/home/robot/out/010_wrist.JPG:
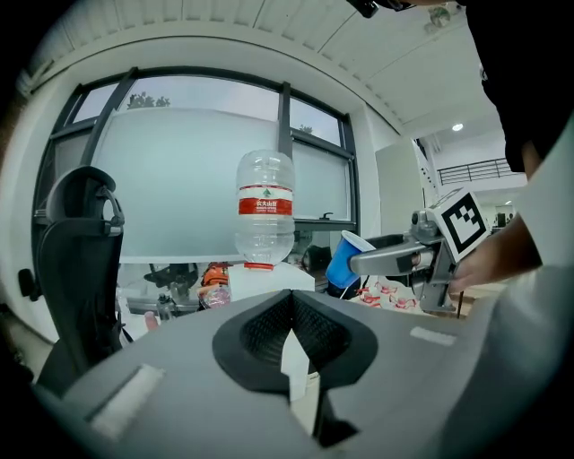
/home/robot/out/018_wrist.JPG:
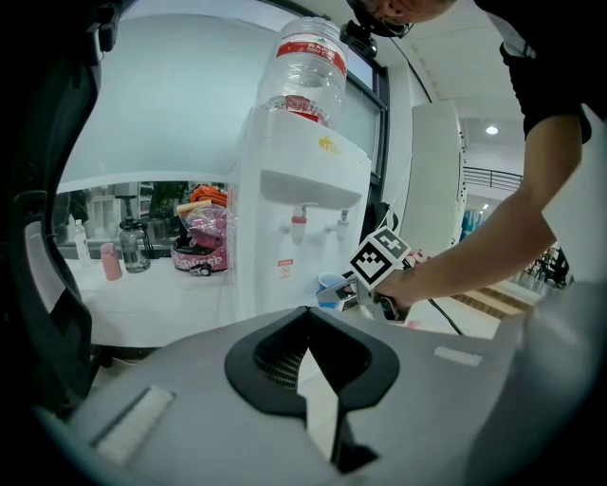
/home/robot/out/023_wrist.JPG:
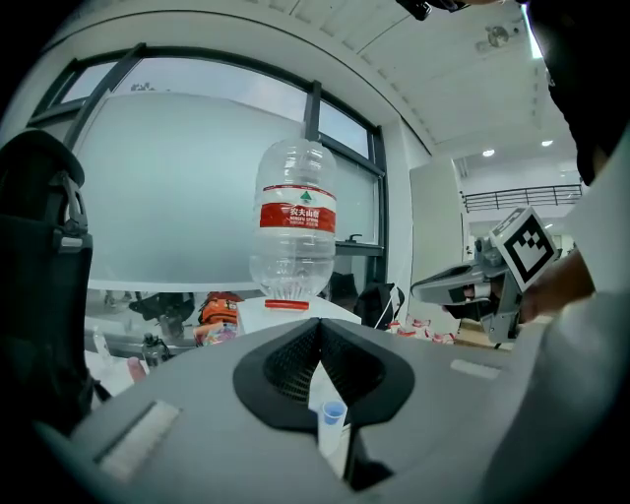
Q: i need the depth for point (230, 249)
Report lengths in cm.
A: 72.9 cm
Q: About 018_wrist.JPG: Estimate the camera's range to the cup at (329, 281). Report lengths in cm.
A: 35.3 cm
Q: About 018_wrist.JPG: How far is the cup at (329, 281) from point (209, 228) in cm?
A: 42.9 cm
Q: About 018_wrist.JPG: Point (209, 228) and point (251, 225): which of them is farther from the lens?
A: point (209, 228)
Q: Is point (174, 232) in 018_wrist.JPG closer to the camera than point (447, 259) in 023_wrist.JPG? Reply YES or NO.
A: YES
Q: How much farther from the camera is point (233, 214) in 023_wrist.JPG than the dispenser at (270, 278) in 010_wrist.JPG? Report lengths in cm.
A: 30.0 cm
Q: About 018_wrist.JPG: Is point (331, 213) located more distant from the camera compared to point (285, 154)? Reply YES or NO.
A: YES
